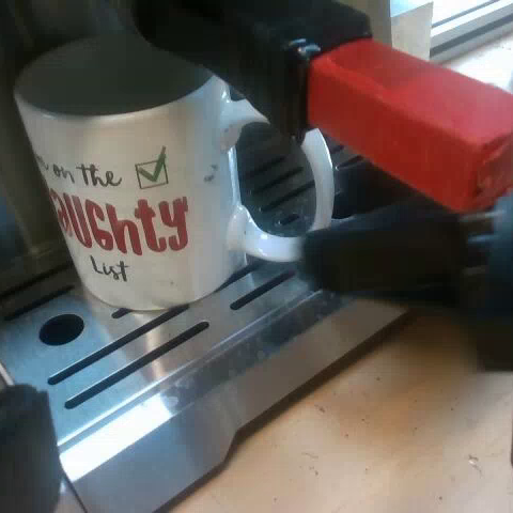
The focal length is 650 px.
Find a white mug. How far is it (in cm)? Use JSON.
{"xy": [134, 128], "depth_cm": 22.3}
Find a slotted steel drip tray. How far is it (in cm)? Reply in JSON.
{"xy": [153, 390], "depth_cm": 25.0}
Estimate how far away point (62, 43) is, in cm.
27.2
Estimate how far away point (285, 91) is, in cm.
14.4
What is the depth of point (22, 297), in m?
0.29
